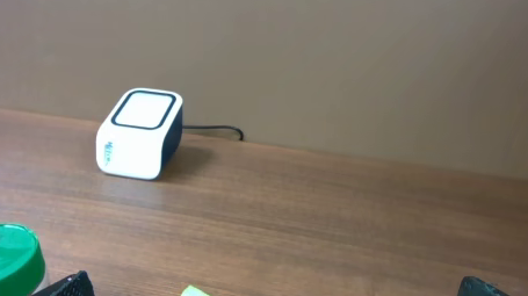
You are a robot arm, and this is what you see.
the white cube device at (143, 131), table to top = 8.6 centimetres.
